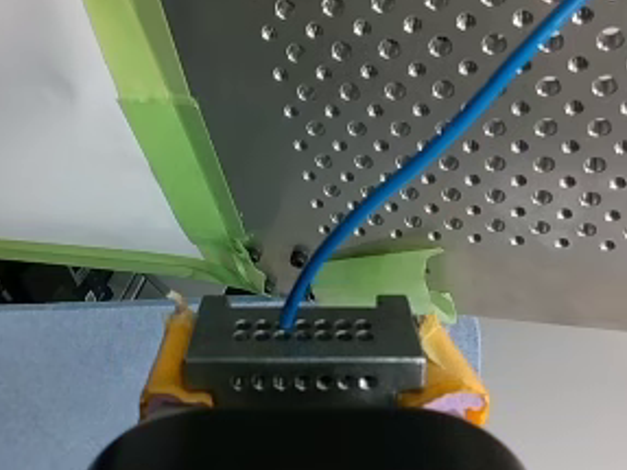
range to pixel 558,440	62.5 centimeters
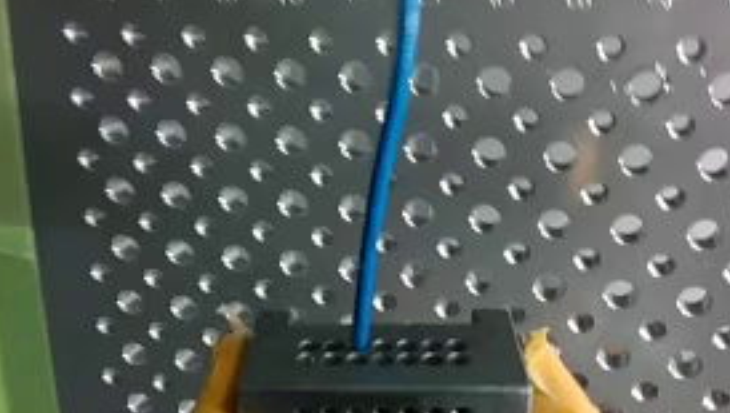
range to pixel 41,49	25.8 centimeters
